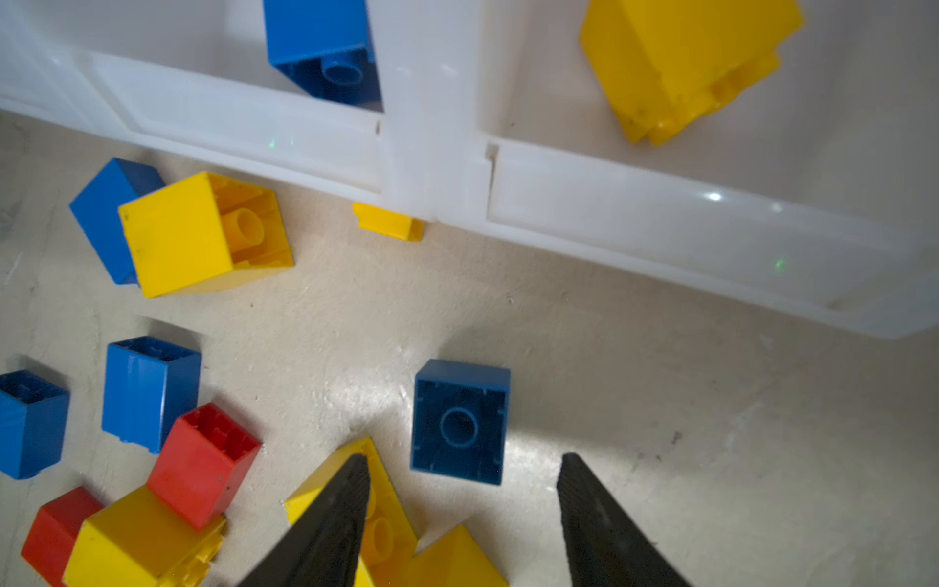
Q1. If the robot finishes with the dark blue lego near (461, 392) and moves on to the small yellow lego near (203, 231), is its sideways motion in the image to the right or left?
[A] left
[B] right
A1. [A]

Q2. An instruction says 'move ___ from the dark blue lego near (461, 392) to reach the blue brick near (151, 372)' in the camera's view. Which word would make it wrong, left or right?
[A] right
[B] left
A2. [A]

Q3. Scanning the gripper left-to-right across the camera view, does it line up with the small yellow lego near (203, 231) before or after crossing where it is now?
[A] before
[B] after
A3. [A]

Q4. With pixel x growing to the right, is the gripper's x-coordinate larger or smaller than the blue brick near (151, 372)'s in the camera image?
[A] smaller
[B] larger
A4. [B]

